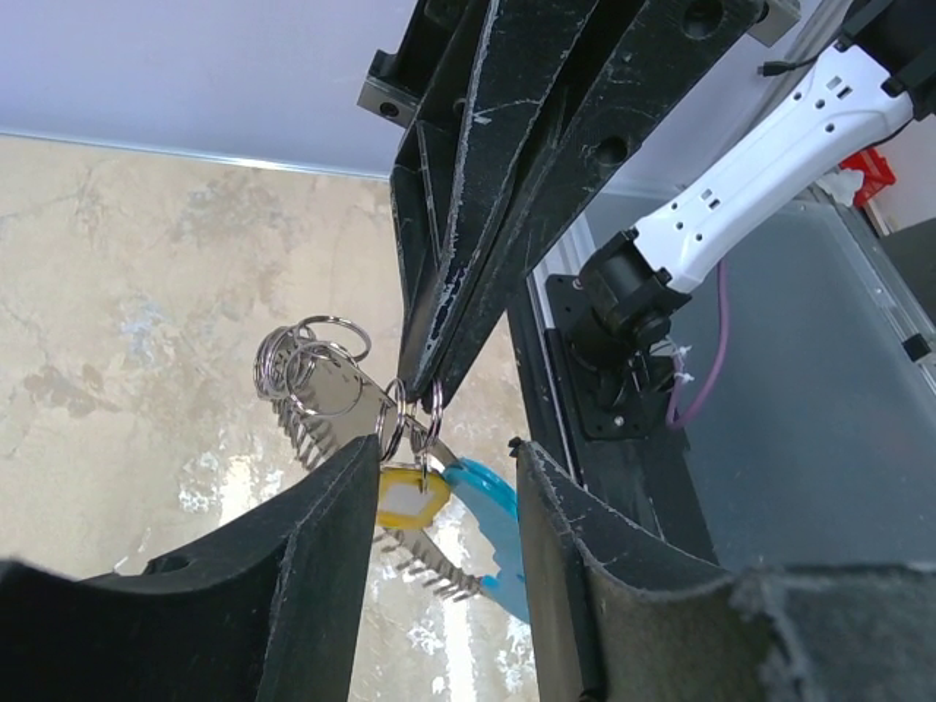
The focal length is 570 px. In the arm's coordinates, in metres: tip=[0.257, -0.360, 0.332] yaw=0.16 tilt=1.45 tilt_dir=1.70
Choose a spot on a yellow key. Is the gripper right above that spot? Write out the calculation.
Yellow key: at (407, 505)
Spot straight below the gripper: (433, 478)
Error right in the image ≈ -0.006 m
Error up in the image ≈ -0.003 m
Image right, in the arm's axes = (cos(yaw), sin(yaw)) = (cos(0.16), sin(0.16)) = (0.987, 0.159)
Image up, in the arm's axes = (-sin(yaw), cos(yaw)) = (-0.159, 0.987)
Move = error right * image right + error up * image up = -0.006 * (0.987, 0.159) + (-0.003) * (-0.159, 0.987) = (-0.005, -0.004) m
New position = tip + move = (0.257, -0.360) + (-0.005, -0.004) = (0.252, -0.364) m
Length of the move = sqrt((-0.005)^2 + (-0.004)^2) = 0.006 m
Lined up (within 0.02 m)? 0.006 < 0.02, so yes
